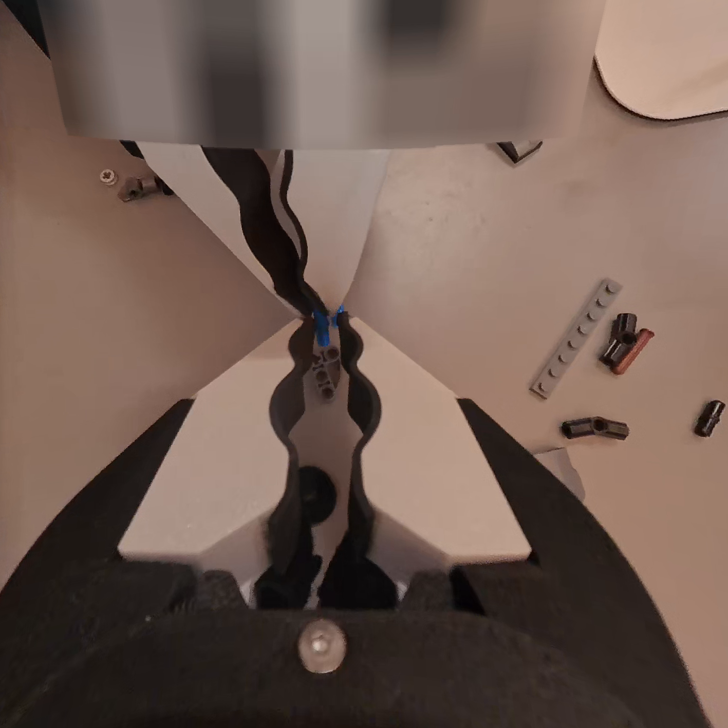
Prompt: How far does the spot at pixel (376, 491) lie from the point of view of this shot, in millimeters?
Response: approximately 74 mm

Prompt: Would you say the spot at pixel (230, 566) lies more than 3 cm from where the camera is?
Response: yep

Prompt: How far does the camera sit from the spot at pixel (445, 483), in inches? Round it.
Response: approximately 3 in

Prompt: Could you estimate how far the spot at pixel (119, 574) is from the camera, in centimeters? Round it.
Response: approximately 6 cm

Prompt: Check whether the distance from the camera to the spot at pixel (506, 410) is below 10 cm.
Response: nope

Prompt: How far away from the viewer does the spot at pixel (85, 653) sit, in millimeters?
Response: approximately 49 mm

